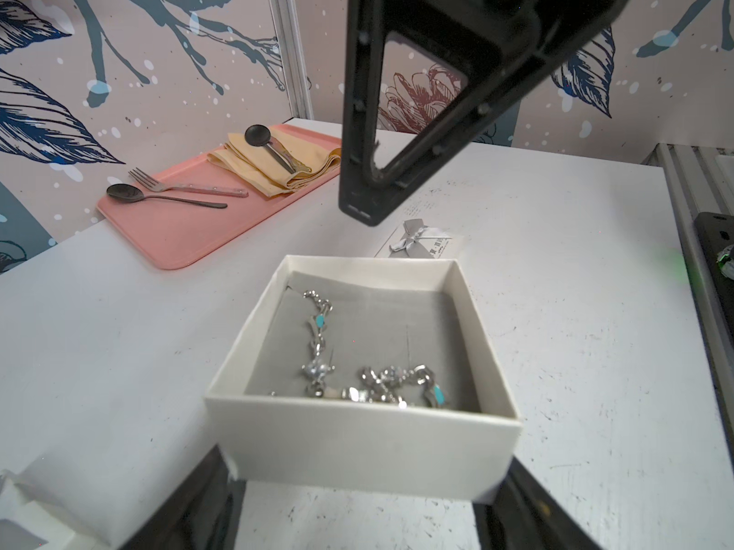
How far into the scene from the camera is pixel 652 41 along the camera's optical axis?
0.453 metres

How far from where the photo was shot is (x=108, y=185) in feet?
1.581

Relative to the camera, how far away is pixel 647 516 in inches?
7.30

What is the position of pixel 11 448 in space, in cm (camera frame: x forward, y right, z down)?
(22.6, -26.9, 12.3)

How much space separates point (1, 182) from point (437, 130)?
580 millimetres

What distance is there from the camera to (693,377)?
0.793 ft

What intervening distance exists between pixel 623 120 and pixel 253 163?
24.67 inches

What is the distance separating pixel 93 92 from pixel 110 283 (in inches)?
11.69

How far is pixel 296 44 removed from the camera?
2.279ft

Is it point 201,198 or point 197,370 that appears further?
point 201,198

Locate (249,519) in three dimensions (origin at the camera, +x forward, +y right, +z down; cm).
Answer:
(19.1, -7.3, 14.1)

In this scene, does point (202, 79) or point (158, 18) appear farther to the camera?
point (202, 79)

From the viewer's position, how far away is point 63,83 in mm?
410

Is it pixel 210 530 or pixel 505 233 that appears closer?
pixel 210 530

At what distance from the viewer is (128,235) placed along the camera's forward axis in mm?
410

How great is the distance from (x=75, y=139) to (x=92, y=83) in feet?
0.270

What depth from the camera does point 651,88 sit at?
483mm
